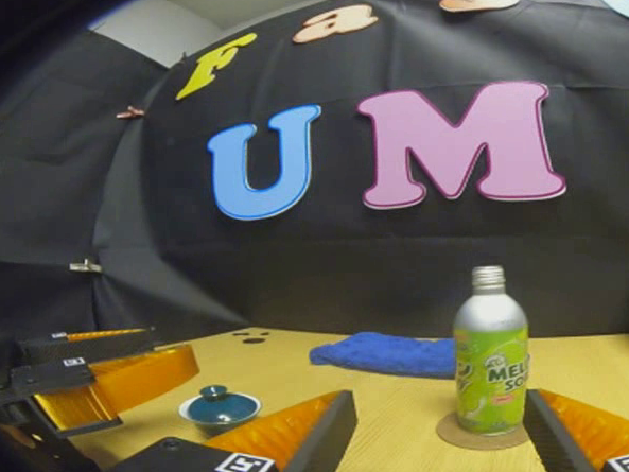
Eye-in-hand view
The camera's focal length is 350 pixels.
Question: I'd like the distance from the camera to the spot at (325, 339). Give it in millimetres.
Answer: The depth is 717 mm.

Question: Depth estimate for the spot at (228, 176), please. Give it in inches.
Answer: It's 32 in away.

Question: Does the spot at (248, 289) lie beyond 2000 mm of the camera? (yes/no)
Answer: no

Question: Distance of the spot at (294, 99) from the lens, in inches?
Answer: Close to 29 in.

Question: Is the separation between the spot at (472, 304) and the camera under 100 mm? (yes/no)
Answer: no

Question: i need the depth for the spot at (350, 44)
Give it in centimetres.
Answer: It's roughly 70 cm from the lens.

